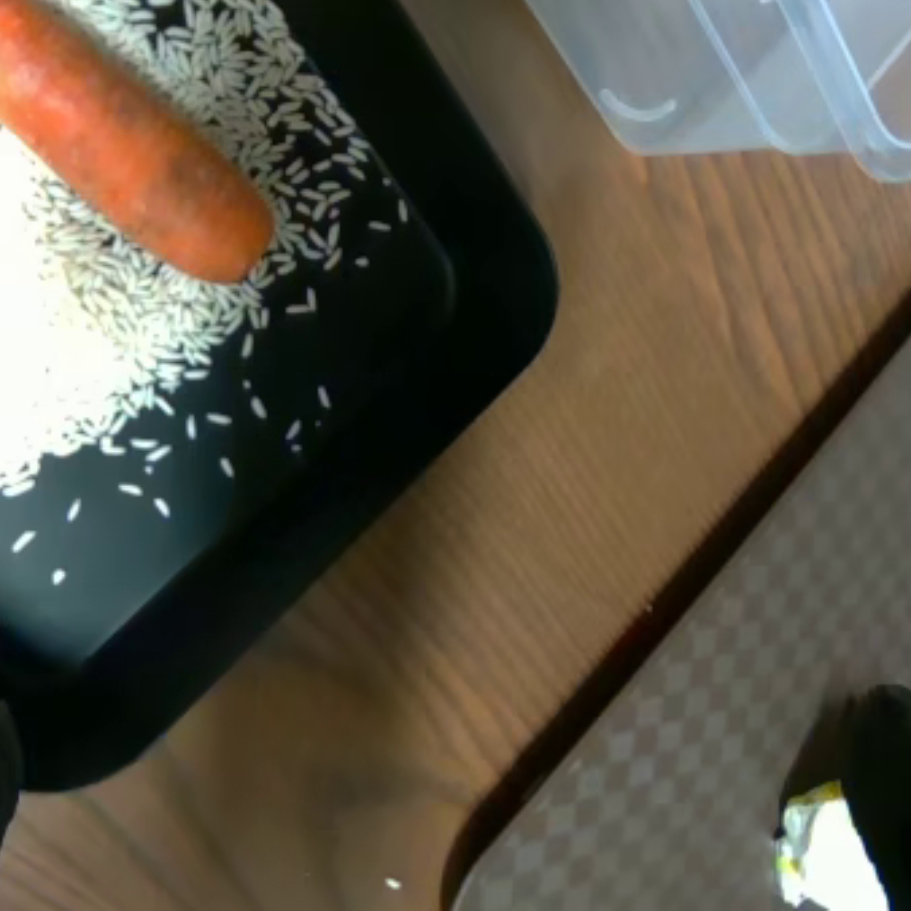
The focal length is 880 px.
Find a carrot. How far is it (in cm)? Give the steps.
Pixel: (122, 146)
Opposite edges: (5, 123), (83, 34)
Size in the image = √((83 − 5)² + (123 − 34)²) = 118 px
True size ≈ 2.6 cm
Distance = focal length × true size ÷ size in the image = 880 × 2.6 ÷ 118 = 19.4 cm
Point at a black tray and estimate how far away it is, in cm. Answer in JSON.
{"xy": [98, 664], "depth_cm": 23.3}
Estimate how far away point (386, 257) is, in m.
0.255
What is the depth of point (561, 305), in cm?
29.0
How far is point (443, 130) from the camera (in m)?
0.226
